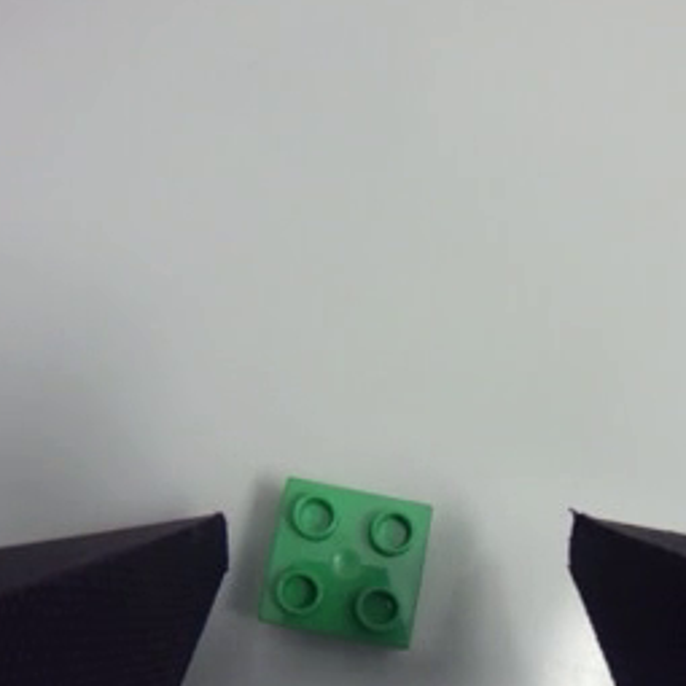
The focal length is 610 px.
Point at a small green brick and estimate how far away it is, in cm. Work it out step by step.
Position in the image: (351, 542)
Endpoints: (273, 549), (421, 578)
Size in the image = √((421 − 273)² + (578 − 549)²) = 151 px
True size ≈ 3.1 cm
Distance = focal length × true size / size in the image = 610 × 3.1 / 151 = 12.5 cm
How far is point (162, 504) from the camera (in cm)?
13.8
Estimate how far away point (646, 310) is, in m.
0.174
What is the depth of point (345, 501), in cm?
12.4
